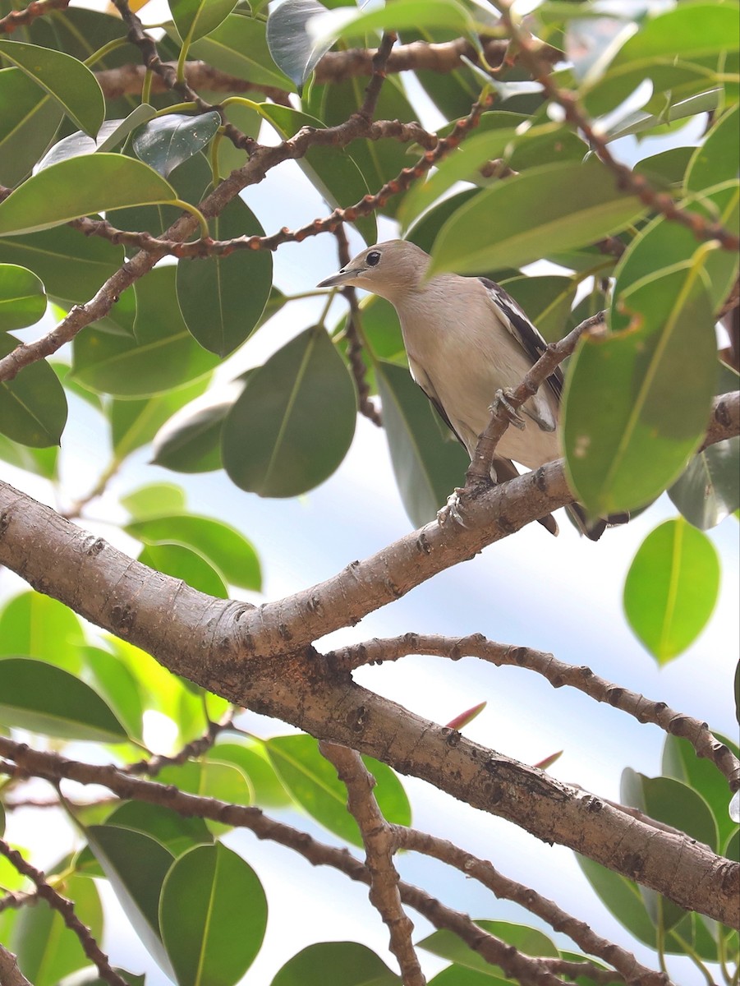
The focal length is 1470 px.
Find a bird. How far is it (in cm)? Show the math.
Location: (468, 355)
Endpoints: (383, 242), (601, 532)
Span in pixels = sqrt((601 - 383)^2 + (532 - 242)^2) = 363 px
Real span ≈ 16.5 cm
Distance from the camera = focal length * real span / span in pixels = 1470 * 16.5 / 363 = 66.8 cm
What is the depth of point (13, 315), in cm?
49.0
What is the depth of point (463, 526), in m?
0.447
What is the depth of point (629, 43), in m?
0.356
